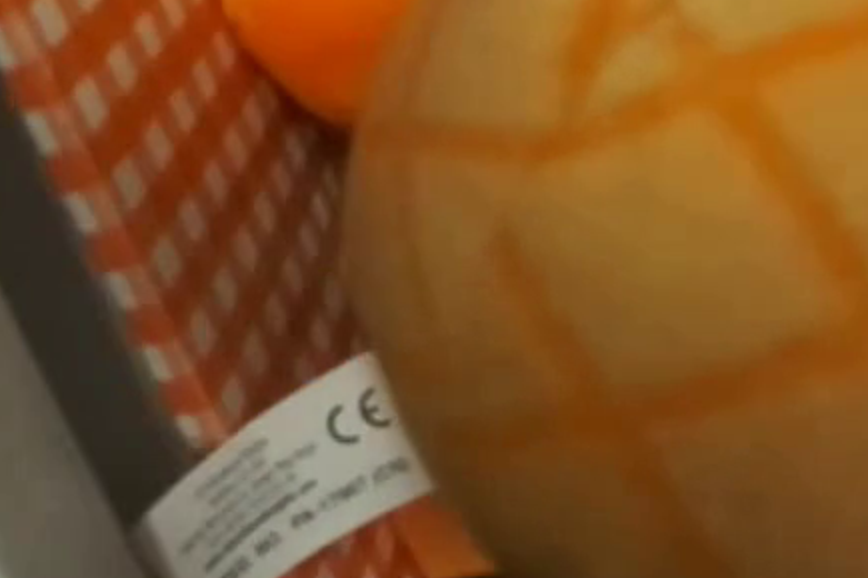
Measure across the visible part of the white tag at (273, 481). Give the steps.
Actual size ≈ 1.6 cm
Endpoints: (239, 432), (320, 548)
Apparent size = √((320 − 239)² + (548 − 432)²) = 141 px
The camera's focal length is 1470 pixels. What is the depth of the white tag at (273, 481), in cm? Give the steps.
Depth = focal length × actual size ÷ apparent size = 1470 × 1.6 ÷ 141 = 16.7 cm
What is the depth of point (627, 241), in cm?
11.0
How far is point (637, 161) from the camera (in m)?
0.110
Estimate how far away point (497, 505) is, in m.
0.122
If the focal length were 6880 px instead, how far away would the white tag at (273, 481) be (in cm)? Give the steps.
Depth = focal length × actual size ÷ apparent size = 6880 × 1.6 ÷ 141 = 78.1 cm
